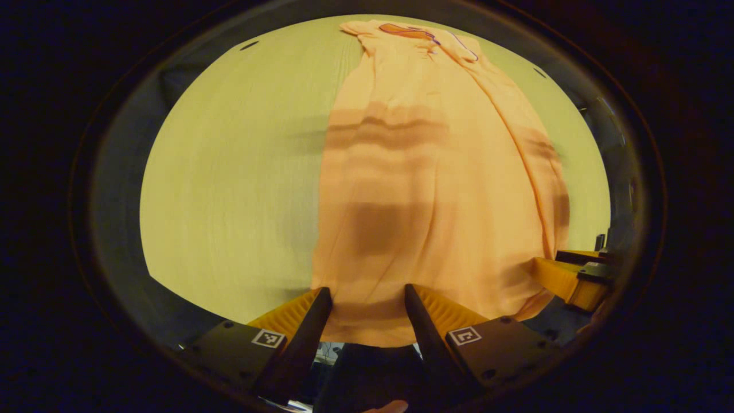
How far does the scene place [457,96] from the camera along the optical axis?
14.0 cm

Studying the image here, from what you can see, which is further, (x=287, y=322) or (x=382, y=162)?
(x=382, y=162)

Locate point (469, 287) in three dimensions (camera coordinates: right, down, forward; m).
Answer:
(0.090, 0.076, 0.129)

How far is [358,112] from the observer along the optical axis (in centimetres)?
14.2

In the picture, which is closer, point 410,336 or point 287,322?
point 287,322

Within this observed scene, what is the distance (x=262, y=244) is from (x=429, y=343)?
149 millimetres

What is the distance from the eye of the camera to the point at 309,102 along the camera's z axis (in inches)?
5.74

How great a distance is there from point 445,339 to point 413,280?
6.9cm

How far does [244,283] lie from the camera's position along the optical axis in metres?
0.136

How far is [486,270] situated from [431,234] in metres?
0.069

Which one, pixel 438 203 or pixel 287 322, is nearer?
pixel 287 322

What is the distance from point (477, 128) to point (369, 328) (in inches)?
9.22

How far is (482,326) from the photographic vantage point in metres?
0.062

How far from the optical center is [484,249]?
130 millimetres

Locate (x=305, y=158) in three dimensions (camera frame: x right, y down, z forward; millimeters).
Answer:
(-51, -49, 142)

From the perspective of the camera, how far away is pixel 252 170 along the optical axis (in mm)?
142

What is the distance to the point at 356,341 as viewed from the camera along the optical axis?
13.1 cm

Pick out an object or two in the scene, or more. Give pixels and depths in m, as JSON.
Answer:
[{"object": "light wood table", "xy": [229, 172], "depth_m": 0.142}, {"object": "orange polo shirt", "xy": [424, 172], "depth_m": 0.133}, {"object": "hem", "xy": [367, 332], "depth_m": 0.132}]
